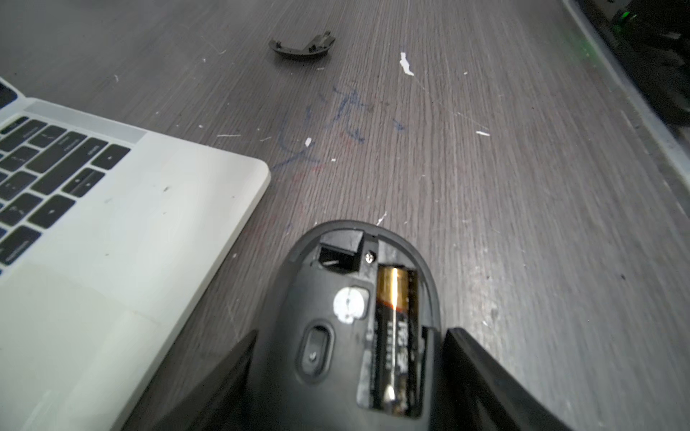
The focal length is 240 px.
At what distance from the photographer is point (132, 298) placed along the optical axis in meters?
0.103

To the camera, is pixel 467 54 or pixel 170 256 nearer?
pixel 170 256

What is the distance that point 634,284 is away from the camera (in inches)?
4.26

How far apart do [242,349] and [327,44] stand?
0.751ft

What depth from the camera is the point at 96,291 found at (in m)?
0.105

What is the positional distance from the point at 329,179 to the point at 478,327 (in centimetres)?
10.0

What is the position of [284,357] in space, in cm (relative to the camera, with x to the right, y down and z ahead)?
(-1.9, 3.9, 6.7)

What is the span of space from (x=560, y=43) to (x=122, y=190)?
13.69 inches

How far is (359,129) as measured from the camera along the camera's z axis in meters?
0.163

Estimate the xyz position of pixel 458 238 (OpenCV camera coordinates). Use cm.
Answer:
(5.4, 1.5, 12.2)

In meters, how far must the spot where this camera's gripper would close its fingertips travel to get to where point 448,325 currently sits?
0.041

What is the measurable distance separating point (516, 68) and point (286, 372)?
24.8cm

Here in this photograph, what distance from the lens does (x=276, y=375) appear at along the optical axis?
0.065m

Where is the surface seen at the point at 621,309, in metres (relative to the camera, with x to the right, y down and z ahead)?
(0.116, 0.041, 0.103)

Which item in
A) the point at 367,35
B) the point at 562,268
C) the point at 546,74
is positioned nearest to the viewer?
the point at 562,268

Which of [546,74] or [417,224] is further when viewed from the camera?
[546,74]

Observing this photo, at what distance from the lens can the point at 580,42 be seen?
21.5 centimetres

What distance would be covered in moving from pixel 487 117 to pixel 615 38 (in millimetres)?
144

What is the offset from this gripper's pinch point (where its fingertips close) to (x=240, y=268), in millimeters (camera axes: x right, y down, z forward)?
(-54, -23, 20)

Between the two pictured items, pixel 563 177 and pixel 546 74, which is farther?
pixel 546 74

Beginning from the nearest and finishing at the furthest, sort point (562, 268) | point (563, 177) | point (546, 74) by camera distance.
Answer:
point (562, 268)
point (563, 177)
point (546, 74)

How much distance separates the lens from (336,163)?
5.86 inches

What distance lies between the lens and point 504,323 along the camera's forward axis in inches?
3.99

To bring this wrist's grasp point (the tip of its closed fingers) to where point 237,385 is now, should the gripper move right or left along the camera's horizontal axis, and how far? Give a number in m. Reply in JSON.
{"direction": "left", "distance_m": 0.035}

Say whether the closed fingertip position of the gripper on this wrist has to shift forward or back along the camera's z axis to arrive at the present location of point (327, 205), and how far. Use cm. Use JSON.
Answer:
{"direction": "forward", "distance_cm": 3.8}

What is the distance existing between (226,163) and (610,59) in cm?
30.3

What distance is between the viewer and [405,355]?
0.073m
